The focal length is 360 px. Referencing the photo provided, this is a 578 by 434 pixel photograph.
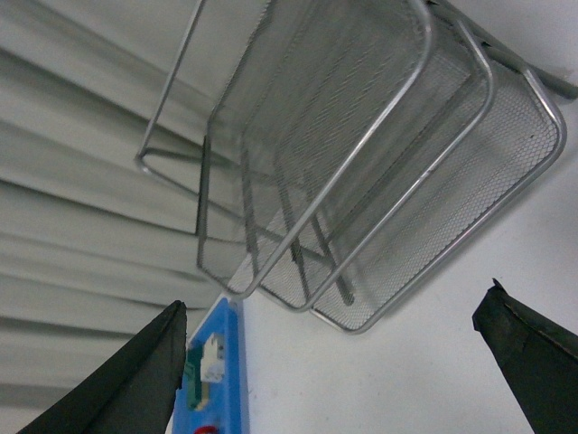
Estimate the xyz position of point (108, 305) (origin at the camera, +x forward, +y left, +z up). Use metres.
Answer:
(0.738, 0.373, -0.173)

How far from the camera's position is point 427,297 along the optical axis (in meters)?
0.337

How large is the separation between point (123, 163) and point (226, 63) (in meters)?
0.207

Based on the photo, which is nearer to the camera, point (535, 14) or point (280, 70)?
point (535, 14)

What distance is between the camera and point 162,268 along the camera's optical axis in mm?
697

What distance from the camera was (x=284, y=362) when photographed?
1.675 ft

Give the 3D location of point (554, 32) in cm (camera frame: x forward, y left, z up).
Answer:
(31.2, -23.2, 16.5)

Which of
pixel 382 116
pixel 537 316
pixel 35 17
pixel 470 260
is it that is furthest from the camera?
pixel 35 17

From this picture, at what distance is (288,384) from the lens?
485 millimetres

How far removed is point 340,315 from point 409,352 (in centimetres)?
7.3

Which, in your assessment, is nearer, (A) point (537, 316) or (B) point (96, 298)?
(A) point (537, 316)

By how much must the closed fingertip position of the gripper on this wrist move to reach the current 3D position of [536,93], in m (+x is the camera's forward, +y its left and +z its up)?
(0.127, -0.149, 0.104)

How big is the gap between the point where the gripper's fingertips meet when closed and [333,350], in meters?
0.356

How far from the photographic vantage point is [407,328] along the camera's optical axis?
346 mm

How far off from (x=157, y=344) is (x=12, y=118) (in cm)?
51.7

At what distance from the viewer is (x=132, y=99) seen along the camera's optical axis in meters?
0.477

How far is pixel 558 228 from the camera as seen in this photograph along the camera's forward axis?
260 millimetres

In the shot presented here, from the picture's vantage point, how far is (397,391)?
33.4 cm

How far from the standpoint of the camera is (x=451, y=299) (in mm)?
316

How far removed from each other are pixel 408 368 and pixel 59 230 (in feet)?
1.839

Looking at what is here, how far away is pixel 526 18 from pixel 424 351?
1.080ft

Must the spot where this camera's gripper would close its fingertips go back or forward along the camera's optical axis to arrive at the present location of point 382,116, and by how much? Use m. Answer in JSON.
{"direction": "forward", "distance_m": 0.102}

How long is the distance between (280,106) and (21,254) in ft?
1.645

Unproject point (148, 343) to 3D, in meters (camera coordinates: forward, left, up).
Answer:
(0.080, 0.031, -0.027)

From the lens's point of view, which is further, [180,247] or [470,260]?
[180,247]

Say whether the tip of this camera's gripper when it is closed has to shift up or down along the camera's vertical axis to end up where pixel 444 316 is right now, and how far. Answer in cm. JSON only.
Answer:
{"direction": "down", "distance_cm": 6.1}

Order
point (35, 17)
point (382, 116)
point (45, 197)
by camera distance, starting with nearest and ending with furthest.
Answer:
point (382, 116)
point (35, 17)
point (45, 197)
